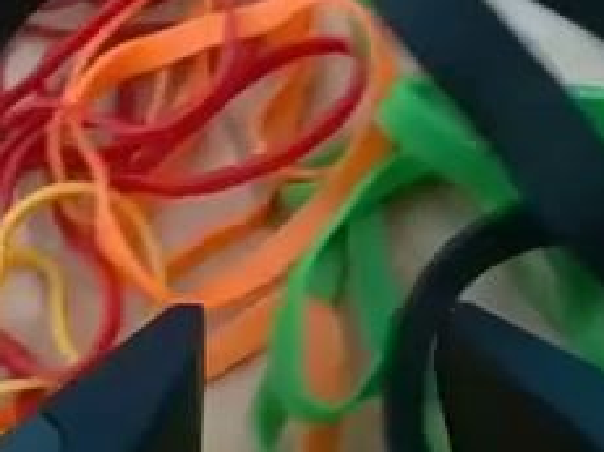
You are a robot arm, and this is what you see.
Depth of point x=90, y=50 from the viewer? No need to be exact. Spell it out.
one hundred sixty-two millimetres
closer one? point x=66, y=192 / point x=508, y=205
point x=508, y=205
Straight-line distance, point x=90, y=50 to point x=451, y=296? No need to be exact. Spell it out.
eighty-six millimetres
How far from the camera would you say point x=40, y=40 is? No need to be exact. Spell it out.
one hundred seventy-five millimetres
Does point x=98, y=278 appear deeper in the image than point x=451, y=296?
yes
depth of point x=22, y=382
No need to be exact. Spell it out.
one hundred forty millimetres
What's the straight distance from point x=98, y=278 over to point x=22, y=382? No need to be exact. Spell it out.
twenty-two millimetres
